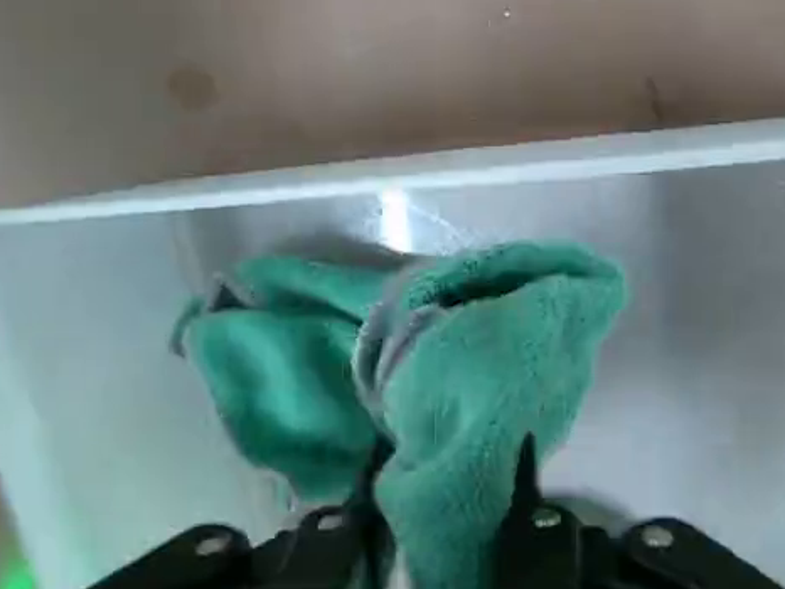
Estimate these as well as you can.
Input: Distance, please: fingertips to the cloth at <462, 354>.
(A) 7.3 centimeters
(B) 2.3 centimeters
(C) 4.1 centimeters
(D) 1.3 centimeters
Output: C
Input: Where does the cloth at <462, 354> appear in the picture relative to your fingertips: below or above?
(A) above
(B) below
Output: A
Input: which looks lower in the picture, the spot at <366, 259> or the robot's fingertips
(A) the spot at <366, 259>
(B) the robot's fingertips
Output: B
